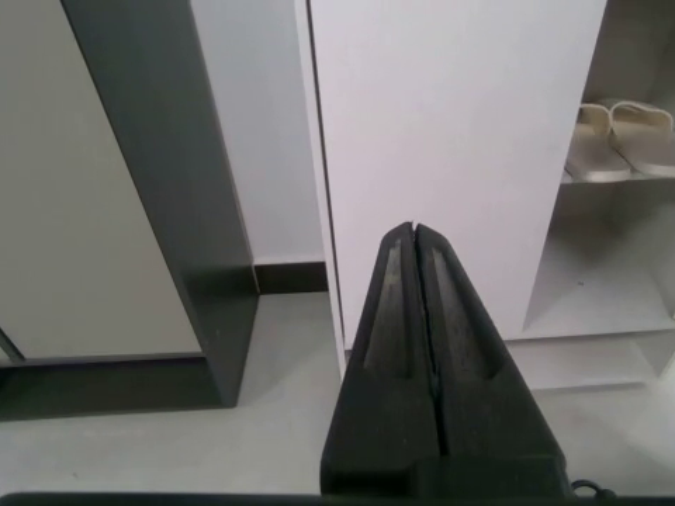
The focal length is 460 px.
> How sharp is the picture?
Slightly soft and a little grainy.
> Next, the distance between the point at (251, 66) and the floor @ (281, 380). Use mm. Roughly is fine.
529 millimetres.
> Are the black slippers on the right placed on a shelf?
The slippers on the shelf at the right are cream or off-white, not black.
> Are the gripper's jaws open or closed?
The gripper's jaws are closed, with their tips together.
